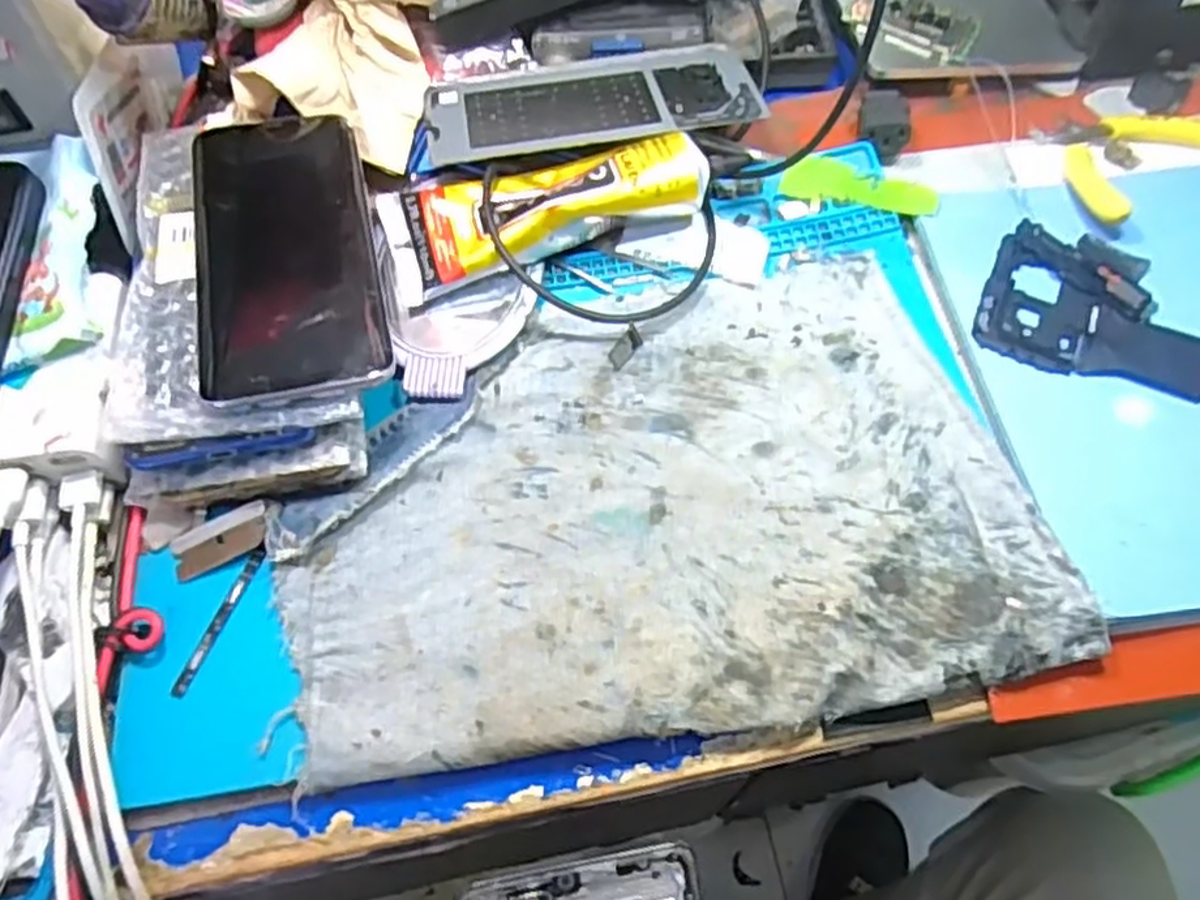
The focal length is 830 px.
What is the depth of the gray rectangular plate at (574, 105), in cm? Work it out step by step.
Edge pixels: (425, 125), (753, 78)
Physical size parallel to the image plane ≈ 16.2 cm
Apparent size = √((753 - 425)² + (125 - 78)²) = 331 px
Distance from the camera = focal length × physical size / apparent size = 830 × 16.2 / 331 = 40.6 cm
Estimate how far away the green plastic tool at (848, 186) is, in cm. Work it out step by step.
Edge pixels: (782, 175), (938, 197)
Physical size parallel to the image plane ≈ 7.5 cm
Apparent size = √((938 - 782)² + (197 - 175)²) = 158 px
Distance from the camera = focal length × physical size / apparent size = 830 × 7.5 / 158 = 39.4 cm
